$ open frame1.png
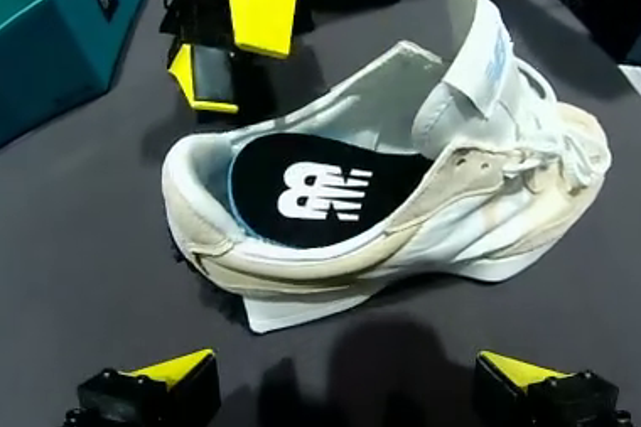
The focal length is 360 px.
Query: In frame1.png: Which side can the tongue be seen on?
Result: right
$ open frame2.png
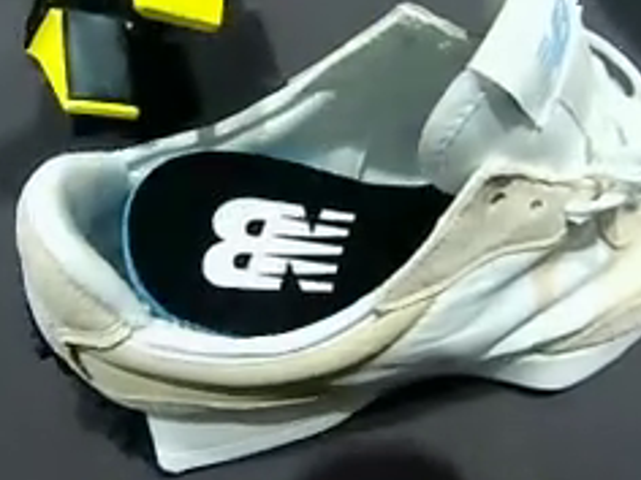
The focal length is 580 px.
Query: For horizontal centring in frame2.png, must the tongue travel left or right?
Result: left
